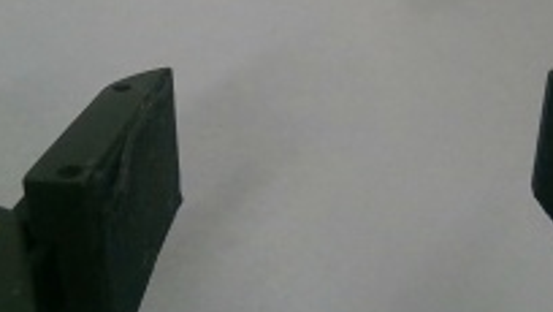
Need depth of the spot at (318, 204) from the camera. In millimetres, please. Approximately 165 mm.
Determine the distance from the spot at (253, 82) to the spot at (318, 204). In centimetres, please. Estimated: 4.0 cm.
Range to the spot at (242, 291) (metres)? Around 0.148 m.
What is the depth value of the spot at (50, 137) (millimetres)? 145 mm.
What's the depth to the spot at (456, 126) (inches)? About 7.7 in from the camera.
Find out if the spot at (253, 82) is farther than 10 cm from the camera yep
